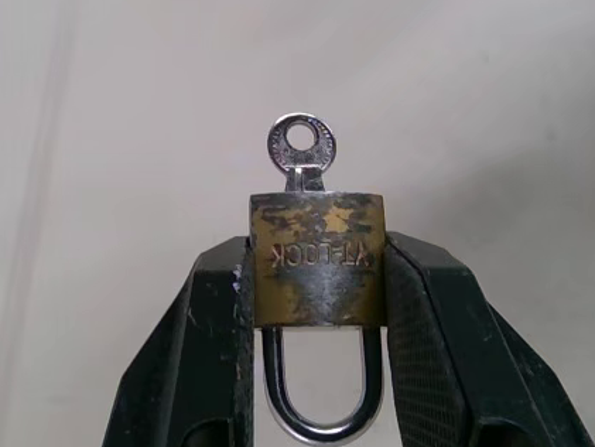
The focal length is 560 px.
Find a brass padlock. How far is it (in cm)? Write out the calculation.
Position in the image: (317, 239)
Opposite edges: (317, 119), (317, 444)
Apparent size = 444 - 119 = 325 px
True size: about 5.9 cm
Distance = focal length * true size / apparent size = 560 * 5.9 / 325 = 10.2 cm
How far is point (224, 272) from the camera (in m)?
0.078
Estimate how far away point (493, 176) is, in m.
0.181
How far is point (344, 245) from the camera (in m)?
0.094
